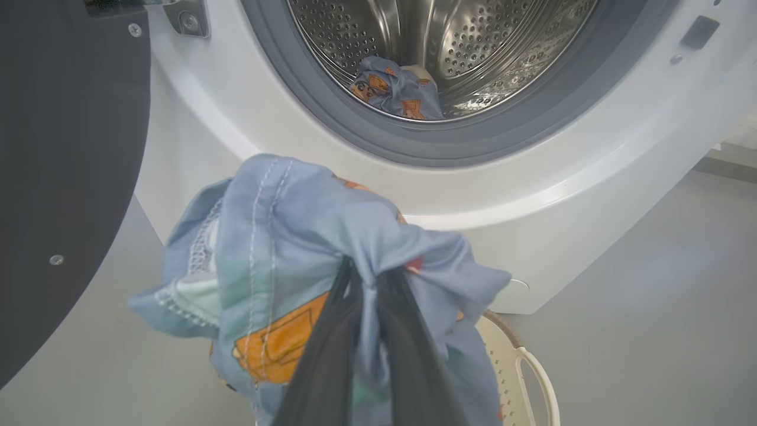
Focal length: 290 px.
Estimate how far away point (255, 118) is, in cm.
27.6
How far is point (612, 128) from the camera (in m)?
0.286
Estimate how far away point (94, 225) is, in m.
0.183
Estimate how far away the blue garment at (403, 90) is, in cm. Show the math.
Physical span ≈ 12.8 cm
Opposite edges: (357, 77), (439, 101)
Span in pixels = √((439 − 357)² + (101 − 77)²) = 85 px
Distance from the camera = focal length × physical span ÷ span in pixels = 290 × 12.8 ÷ 85 = 43.7 cm
